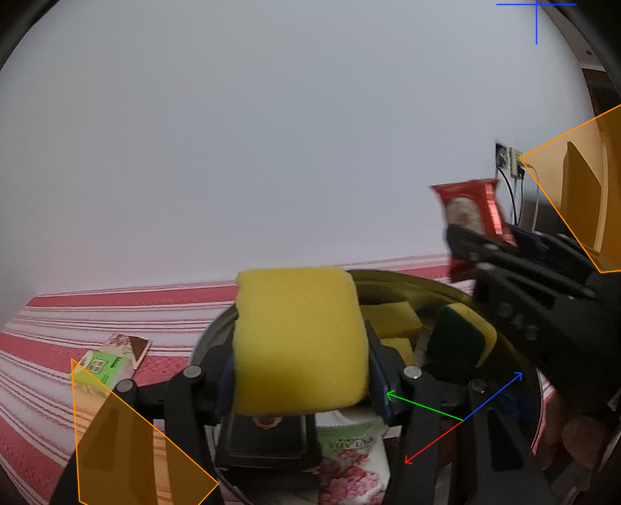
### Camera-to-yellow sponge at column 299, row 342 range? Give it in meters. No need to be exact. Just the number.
0.09

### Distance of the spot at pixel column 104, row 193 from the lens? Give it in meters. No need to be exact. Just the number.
0.32

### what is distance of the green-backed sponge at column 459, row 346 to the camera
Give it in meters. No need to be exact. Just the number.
0.18

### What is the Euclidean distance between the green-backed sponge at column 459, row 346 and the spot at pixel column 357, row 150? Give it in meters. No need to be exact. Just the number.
0.33

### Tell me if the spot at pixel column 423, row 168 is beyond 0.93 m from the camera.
No

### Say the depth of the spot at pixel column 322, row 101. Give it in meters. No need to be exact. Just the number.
0.34

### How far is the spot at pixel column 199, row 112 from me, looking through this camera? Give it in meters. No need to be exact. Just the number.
0.31

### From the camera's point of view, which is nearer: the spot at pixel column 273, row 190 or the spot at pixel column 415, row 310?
spot at pixel column 415, row 310

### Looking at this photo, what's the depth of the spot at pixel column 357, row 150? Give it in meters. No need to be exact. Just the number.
0.38

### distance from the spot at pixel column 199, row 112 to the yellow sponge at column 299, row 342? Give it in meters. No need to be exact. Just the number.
0.39

